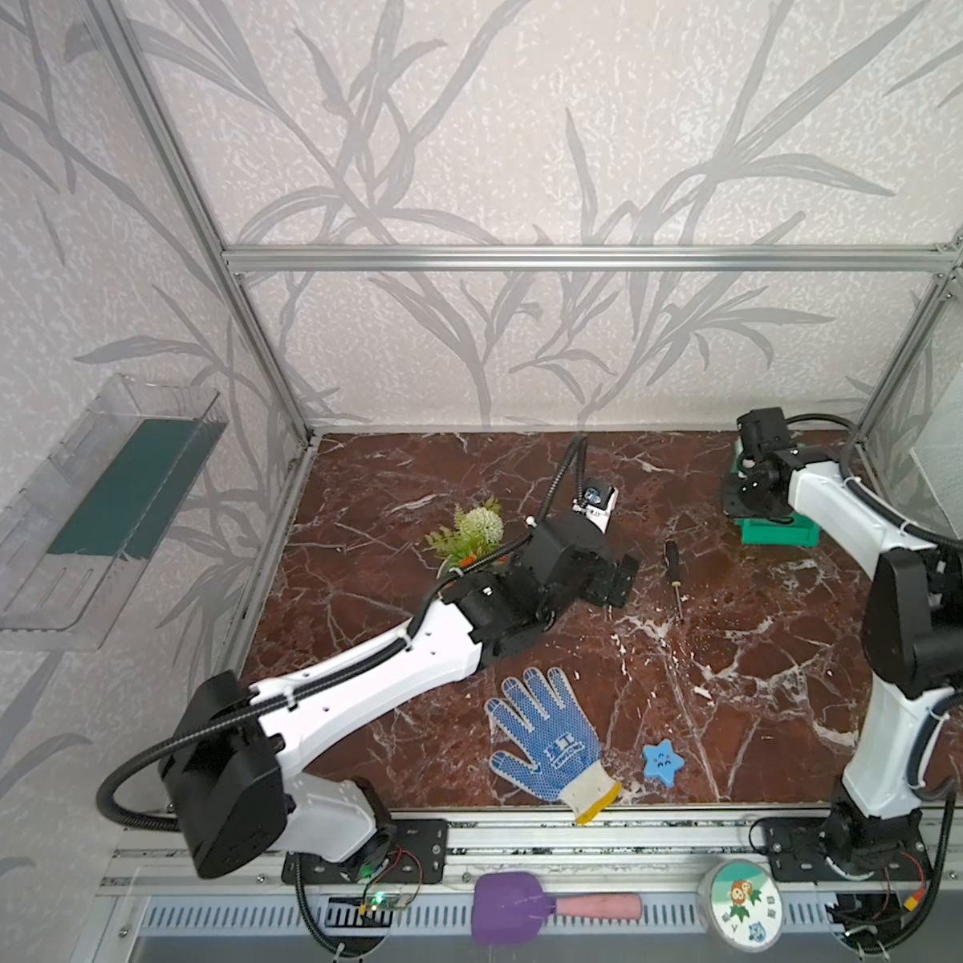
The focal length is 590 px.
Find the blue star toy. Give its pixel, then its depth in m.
(663, 761), 0.811 m
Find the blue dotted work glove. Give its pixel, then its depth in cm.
(566, 766), 81.7 cm
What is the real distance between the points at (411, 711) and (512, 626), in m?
0.42
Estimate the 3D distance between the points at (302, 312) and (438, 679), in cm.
80.5
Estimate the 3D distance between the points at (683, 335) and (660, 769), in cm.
74.0
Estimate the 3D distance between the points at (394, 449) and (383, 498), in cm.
12.5
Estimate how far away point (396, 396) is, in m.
1.21
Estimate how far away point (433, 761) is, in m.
0.82
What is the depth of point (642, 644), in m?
0.94
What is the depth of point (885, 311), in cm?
107.5
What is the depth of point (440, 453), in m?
1.21
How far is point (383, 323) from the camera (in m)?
1.08
